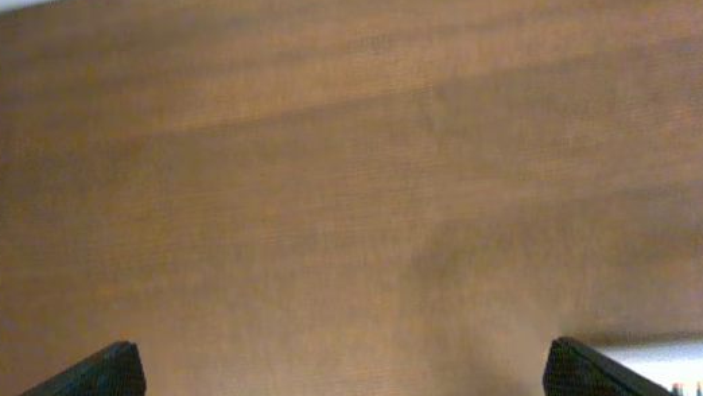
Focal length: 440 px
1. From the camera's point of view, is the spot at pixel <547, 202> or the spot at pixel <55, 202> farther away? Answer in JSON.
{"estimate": "spot at pixel <55, 202>"}
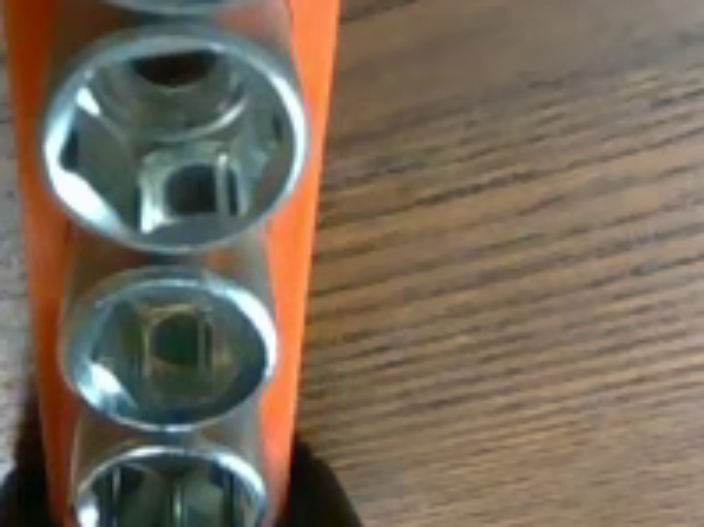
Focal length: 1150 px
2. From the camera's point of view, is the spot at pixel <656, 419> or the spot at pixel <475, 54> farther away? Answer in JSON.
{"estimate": "spot at pixel <656, 419>"}
